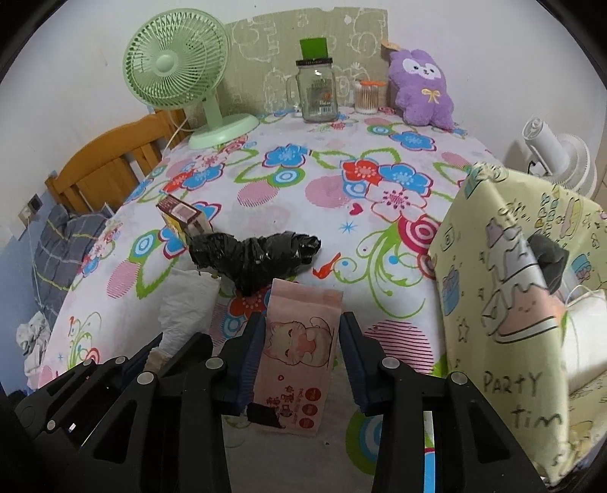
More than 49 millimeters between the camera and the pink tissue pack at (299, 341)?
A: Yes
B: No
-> A
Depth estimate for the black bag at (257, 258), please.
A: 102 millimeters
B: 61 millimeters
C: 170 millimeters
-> C
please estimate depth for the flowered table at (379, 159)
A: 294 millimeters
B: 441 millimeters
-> A
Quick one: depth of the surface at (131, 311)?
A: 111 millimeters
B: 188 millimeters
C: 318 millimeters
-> B
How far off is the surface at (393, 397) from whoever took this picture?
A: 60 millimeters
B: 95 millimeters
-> A
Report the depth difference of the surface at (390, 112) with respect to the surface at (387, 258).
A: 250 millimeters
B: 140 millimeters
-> A
